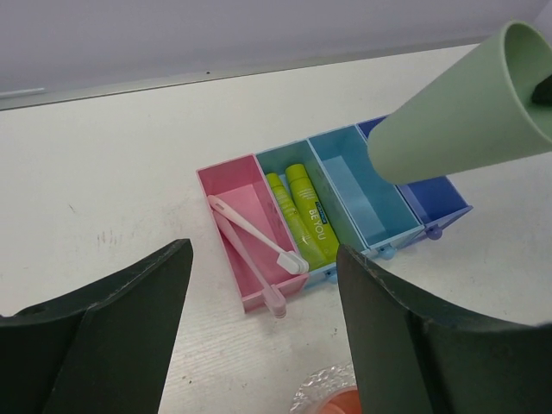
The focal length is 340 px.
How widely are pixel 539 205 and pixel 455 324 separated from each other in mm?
586

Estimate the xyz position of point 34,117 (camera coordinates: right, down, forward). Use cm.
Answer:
(-36.1, -14.1, 50.5)

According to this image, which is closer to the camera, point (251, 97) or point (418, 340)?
point (418, 340)

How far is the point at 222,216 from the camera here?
0.431 metres

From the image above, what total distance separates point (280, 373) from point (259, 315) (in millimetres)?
68

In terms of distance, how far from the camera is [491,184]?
0.524 m

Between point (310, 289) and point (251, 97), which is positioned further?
point (251, 97)

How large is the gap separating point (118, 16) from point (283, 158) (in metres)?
0.307

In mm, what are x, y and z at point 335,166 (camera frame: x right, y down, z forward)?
(90, -67, 503)

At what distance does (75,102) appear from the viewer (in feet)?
1.721

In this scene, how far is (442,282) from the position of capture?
44.4cm

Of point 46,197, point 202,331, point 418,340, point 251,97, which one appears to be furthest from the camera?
point 251,97

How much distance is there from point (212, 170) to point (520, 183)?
1.569 feet

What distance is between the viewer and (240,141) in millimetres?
517

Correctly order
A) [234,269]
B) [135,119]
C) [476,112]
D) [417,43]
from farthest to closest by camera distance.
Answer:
[417,43] > [135,119] > [234,269] > [476,112]

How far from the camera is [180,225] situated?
44.7 centimetres

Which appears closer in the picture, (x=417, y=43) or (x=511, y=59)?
(x=511, y=59)

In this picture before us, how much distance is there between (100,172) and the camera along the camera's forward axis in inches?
18.58

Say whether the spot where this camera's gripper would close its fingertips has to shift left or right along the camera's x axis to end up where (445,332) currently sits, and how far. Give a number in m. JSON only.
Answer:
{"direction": "right", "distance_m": 0.033}

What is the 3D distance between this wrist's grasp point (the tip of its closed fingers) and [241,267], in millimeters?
277

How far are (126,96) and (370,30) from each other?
45.3 cm

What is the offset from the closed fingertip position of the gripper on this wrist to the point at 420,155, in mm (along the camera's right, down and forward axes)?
(119, -60, 113)

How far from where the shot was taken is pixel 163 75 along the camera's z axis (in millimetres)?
572

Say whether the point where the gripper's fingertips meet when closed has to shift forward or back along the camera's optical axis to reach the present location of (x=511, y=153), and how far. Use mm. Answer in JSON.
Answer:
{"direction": "forward", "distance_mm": 65}

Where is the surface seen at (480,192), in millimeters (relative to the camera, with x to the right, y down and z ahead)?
(316, -28, 515)

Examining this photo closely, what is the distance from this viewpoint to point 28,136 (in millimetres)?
489

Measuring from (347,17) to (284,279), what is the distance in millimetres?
469
